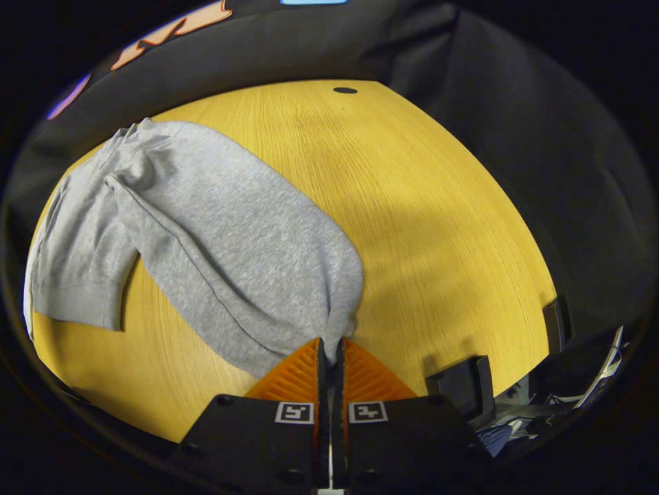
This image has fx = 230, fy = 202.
[request] Could you estimate how far the garment at pixel (221, 234) is from the camera?
A. 0.62 m B. 0.31 m C. 0.16 m
[reply] C.
[request] Determine the distance from the garment at pixel (221, 234) to the point at (358, 355).
A. 0.14 m B. 0.08 m
[reply] A.
[request] I wonder if the point at (358, 355) is further away from the camera than the point at (401, 155).
A. Yes B. No
[reply] B.
